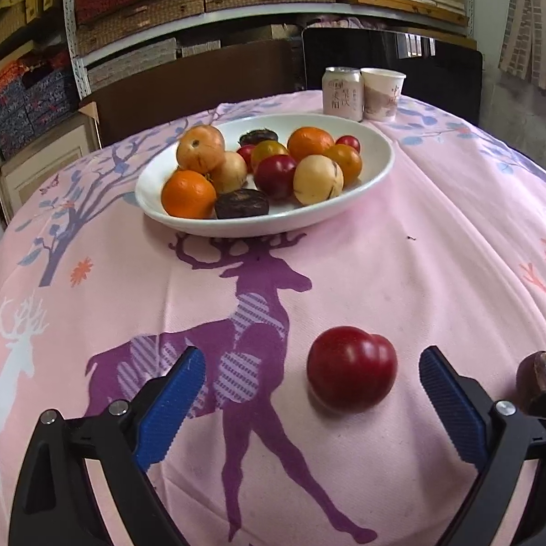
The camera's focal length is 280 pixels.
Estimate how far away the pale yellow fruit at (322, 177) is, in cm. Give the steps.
Real span ≈ 3.7 cm
Endpoints: (293, 183), (342, 173)
Apparent span = √((342 − 293)² + (183 − 173)²) = 50 px
Depth = focal length × real span ÷ apparent span = 280 × 3.7 ÷ 50 = 20.7 cm
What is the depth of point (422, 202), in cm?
23.8
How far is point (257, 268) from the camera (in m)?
0.190
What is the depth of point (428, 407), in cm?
12.2
